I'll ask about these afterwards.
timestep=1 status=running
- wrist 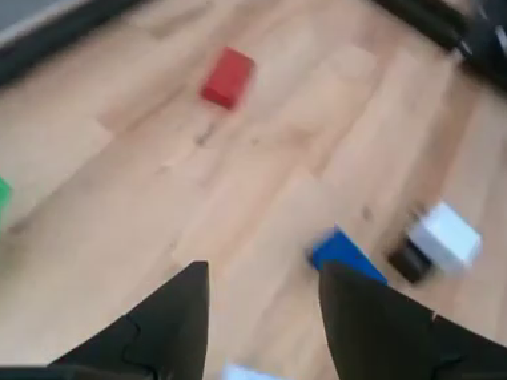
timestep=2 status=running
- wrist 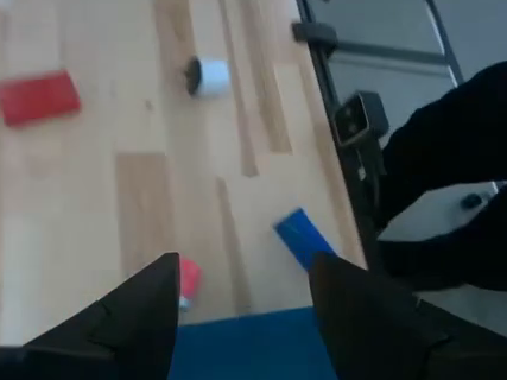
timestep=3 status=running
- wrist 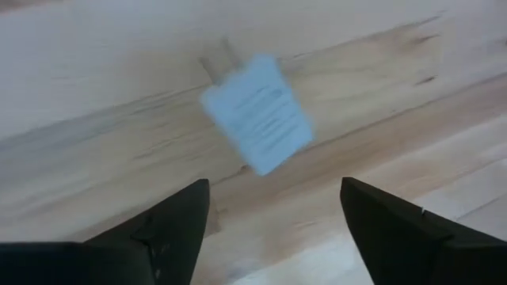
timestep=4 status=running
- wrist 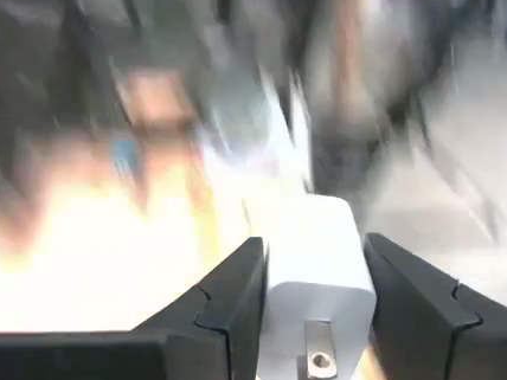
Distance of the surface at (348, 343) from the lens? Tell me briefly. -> About 9 cm from the camera.
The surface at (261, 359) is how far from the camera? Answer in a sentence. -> I'd say 9 cm.
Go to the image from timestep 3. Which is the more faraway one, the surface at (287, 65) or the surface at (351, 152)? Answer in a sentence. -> The surface at (351, 152) sits farther back.
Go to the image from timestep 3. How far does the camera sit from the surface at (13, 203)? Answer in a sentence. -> The surface at (13, 203) sits about 12 cm away.
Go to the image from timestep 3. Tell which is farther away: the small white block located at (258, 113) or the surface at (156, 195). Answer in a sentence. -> The surface at (156, 195) is further away.
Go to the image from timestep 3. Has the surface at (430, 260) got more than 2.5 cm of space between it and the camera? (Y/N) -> Y
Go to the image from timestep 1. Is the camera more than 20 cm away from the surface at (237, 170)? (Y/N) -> Y
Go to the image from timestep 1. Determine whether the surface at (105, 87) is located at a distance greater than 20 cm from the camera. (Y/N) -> Y
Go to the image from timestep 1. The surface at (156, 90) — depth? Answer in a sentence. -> It's roughly 39 cm from the lens.
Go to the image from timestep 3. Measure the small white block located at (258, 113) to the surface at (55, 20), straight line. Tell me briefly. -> approx 9 cm
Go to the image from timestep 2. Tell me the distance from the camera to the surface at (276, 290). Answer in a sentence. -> That's 34 cm.
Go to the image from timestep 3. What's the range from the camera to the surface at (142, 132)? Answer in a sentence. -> The camera is 12 cm from the surface at (142, 132).
